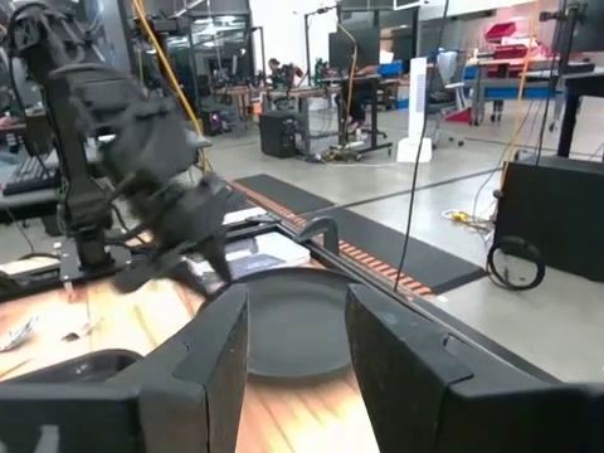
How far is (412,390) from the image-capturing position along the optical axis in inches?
2.81

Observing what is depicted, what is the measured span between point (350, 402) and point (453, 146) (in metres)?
5.312

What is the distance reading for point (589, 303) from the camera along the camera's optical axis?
6.942 feet

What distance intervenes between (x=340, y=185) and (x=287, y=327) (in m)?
3.545

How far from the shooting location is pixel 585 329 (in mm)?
1939

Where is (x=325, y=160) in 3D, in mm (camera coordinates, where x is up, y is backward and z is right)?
(785, -4895, 262)

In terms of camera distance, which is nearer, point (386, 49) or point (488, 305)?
point (488, 305)

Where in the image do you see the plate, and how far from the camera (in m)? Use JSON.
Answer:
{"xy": [286, 320], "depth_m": 0.588}

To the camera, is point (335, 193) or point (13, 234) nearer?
point (13, 234)

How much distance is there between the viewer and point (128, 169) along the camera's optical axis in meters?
0.359

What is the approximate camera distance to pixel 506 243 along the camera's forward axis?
2.425m

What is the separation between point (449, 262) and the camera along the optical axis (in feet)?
8.380

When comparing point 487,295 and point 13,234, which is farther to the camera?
point 487,295

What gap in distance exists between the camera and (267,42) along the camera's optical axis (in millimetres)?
5580

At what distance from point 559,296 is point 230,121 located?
470.3 cm

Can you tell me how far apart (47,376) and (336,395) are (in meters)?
0.355

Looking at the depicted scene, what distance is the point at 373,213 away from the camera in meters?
3.325

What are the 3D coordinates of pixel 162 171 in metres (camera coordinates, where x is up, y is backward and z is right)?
(0.051, -0.370, -0.131)
